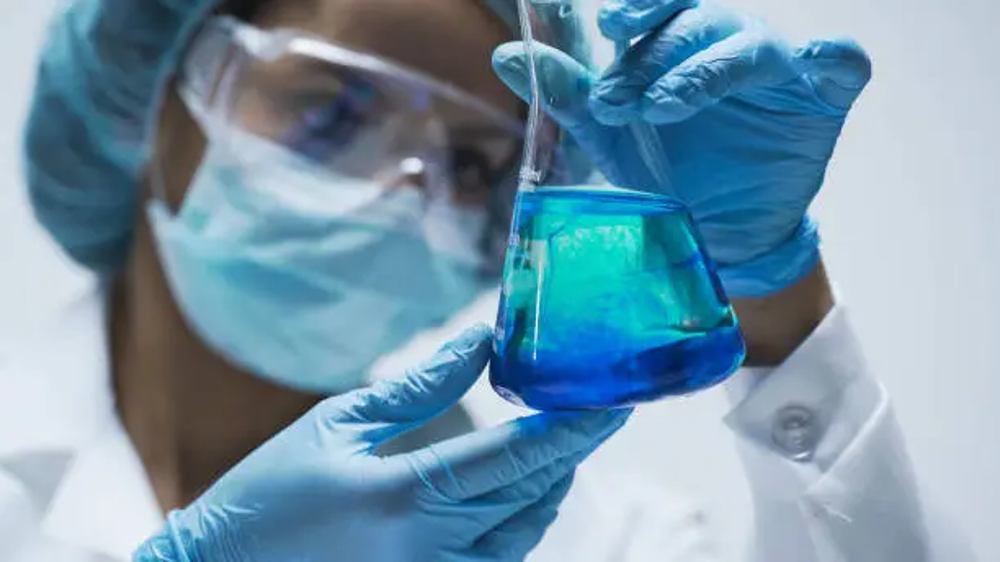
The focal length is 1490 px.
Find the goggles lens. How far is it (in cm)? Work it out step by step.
Pixel: (360, 120)
Edges: (190, 51), (513, 185)
Span in the image = √((513 − 190)² + (185 − 51)²) = 350 px
Actual span ≈ 14.5 cm
Distance from the camera = focal length × actual span ÷ span in the image = 1490 × 14.5 ÷ 350 = 61.7 cm
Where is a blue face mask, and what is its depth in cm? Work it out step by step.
Pixel: (306, 265)
Edges: (152, 226), (466, 304)
Span in the image = √((466 − 152)² + (304 − 226)²) = 324 px
Actual span ≈ 13.5 cm
Distance from the camera = focal length × actual span ÷ span in the image = 1490 × 13.5 ÷ 324 = 62.1 cm
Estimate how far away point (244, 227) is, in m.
0.61
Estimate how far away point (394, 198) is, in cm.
61.3
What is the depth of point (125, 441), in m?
0.67
